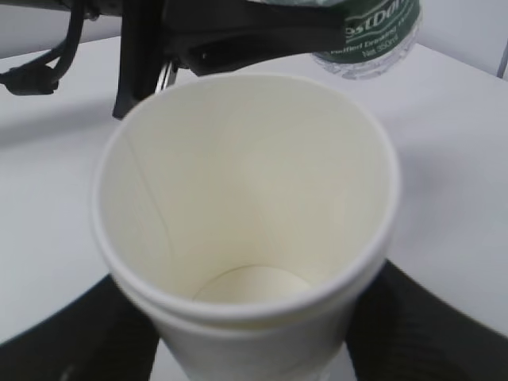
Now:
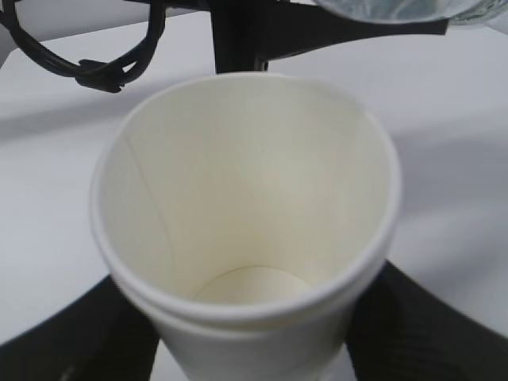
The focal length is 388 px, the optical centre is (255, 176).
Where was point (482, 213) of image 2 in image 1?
[405, 207]
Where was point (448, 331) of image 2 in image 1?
on the gripper
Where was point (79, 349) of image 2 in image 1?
on the gripper
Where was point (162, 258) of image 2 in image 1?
moved
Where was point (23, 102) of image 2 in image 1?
out of view
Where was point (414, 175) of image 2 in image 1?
hidden
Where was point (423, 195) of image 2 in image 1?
hidden
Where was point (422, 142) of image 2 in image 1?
hidden
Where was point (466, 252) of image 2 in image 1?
[390, 242]
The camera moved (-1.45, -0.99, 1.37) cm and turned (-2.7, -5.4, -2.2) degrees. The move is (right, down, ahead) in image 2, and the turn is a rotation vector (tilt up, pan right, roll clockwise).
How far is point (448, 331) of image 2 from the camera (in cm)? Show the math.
In image 1: it moves with the camera, so can't triangulate
Depth ≈ 7.0 cm
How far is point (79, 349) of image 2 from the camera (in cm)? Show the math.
In image 1: it moves with the camera, so can't triangulate
Depth ≈ 6.4 cm
